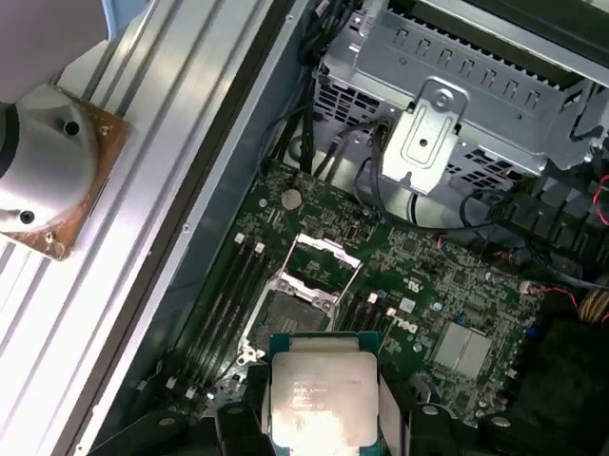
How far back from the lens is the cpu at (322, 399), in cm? 15.1 cm
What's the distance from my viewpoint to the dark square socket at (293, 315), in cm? 36.0 cm
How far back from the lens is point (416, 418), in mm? 105 mm
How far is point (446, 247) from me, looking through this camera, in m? 0.369 m
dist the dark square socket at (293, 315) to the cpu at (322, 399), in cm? 21.1 cm
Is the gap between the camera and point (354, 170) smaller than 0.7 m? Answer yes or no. yes
